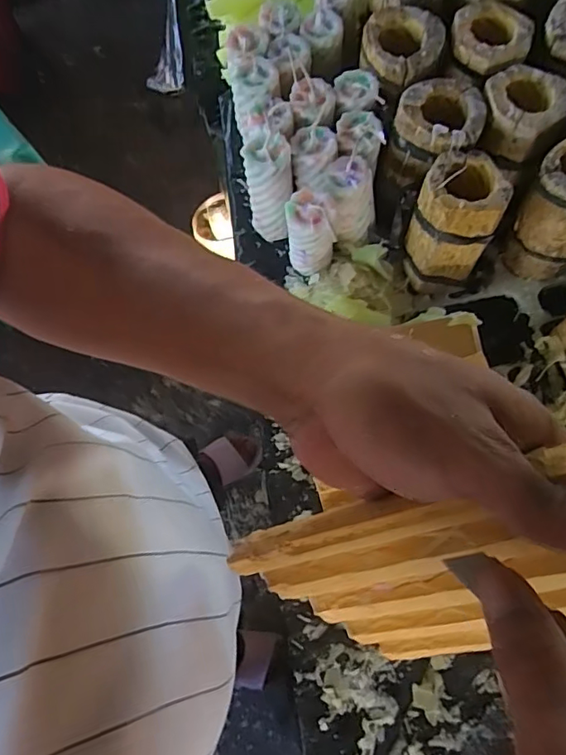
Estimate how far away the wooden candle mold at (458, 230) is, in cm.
60.4
